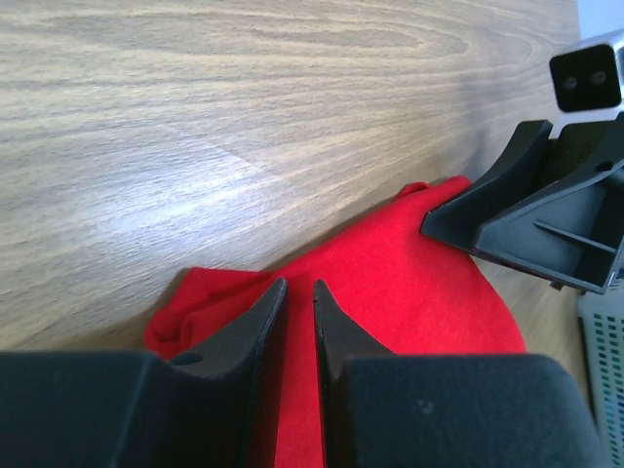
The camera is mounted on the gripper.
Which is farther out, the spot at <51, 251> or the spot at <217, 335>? The spot at <51, 251>.
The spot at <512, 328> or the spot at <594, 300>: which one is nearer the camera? The spot at <512, 328>.
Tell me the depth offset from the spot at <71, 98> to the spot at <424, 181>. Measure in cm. Approx. 12.9 centimeters.
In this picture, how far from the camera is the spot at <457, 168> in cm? Approx. 27.2 centimeters.
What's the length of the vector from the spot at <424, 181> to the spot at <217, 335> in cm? Approx. 18.9 centimeters.
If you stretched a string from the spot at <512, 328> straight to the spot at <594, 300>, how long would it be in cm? Approx. 27.0 centimeters.
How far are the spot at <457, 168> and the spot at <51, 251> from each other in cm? Approx. 24.8 centimeters.
